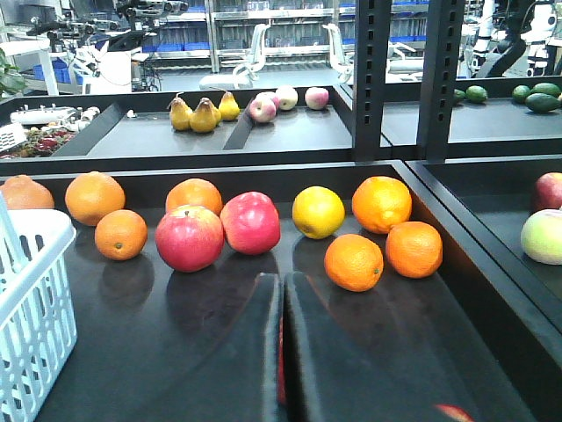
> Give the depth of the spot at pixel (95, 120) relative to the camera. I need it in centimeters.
Roughly 127.7 cm from the viewpoint.
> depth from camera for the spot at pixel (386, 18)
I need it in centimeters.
74.8 cm from the camera.
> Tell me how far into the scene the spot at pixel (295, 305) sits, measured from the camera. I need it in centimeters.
Roughly 9.7 cm.
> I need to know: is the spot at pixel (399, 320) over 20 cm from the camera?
yes
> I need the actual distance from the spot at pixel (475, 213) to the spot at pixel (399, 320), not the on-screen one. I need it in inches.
That's roughly 13.4 in.
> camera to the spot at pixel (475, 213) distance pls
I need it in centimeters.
Somewhere near 76.9 cm.
